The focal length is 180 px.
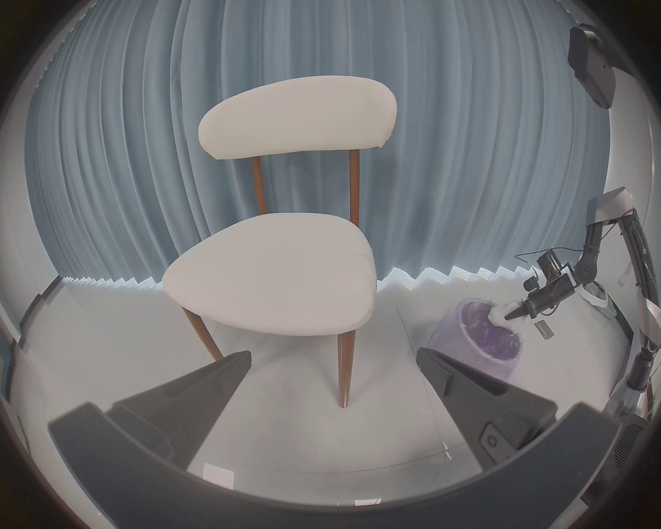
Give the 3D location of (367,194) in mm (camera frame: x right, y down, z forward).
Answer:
(157, -296, 705)

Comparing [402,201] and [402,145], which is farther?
[402,201]

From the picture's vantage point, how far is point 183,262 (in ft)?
0.976

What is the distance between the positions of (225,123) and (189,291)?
15.54 inches

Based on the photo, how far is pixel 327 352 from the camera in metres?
0.609

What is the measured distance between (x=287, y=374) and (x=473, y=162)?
112.1 cm

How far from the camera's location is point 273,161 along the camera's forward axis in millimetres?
593

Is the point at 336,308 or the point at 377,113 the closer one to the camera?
the point at 336,308

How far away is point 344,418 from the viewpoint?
422 millimetres

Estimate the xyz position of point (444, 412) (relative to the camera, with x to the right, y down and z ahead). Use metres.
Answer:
(0.360, 0.462, 0.396)

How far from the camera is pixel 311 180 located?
641 millimetres

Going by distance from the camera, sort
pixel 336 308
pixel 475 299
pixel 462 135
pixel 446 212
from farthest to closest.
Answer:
pixel 446 212 → pixel 462 135 → pixel 475 299 → pixel 336 308

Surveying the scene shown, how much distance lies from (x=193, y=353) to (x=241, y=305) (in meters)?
0.610

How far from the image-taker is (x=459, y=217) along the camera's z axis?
0.731 meters

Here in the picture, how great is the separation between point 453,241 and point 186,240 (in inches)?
53.05

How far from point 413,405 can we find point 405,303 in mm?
447

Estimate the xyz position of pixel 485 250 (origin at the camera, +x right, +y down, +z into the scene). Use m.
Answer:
(0.874, -0.080, 0.802)

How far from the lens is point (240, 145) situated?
14.56 inches

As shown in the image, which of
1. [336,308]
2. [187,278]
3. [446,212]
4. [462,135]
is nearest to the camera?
[336,308]

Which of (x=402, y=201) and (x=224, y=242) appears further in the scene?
(x=402, y=201)

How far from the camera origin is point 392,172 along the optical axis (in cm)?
58.2

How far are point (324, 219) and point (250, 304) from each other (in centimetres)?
30.3

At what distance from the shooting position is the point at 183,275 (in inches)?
10.61
